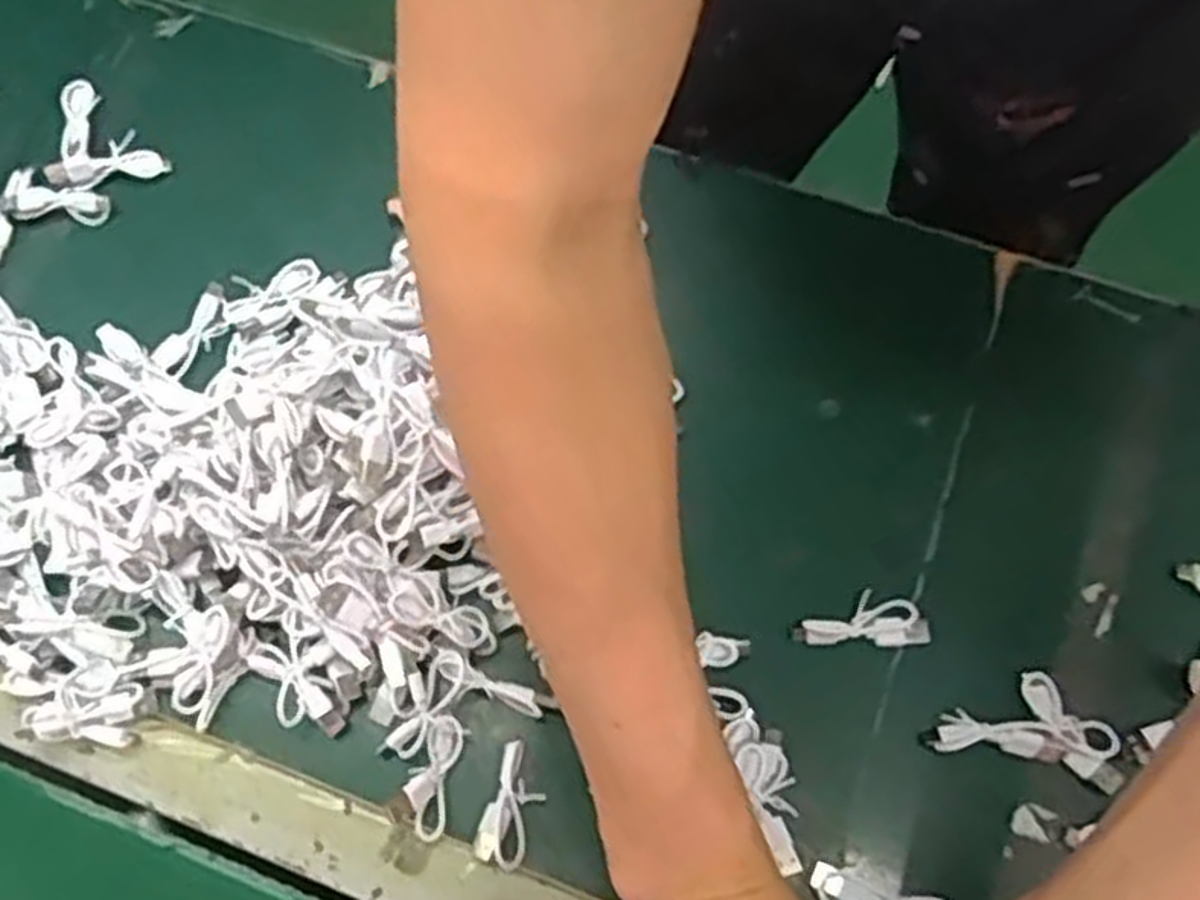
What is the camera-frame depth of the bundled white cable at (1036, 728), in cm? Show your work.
Edge pixels: (938, 719), (1122, 755)
Real size parallel to the image plane ≈ 8.9 cm
Size in the image = √((1122 - 938)² + (755 - 719)²) = 187 px
Focal length ≈ 1130 px
Distance = focal length × real size / size in the image = 1130 × 8.9 / 187 = 53.8 cm
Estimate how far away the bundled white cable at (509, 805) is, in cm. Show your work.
Edge pixels: (521, 740), (483, 863)
Real size parallel to the image plane ≈ 6.1 cm
Size in the image = √((521 - 483)² + (863 - 740)²) = 129 px
Distance = focal length × real size / size in the image = 1130 × 6.1 / 129 = 53.4 cm
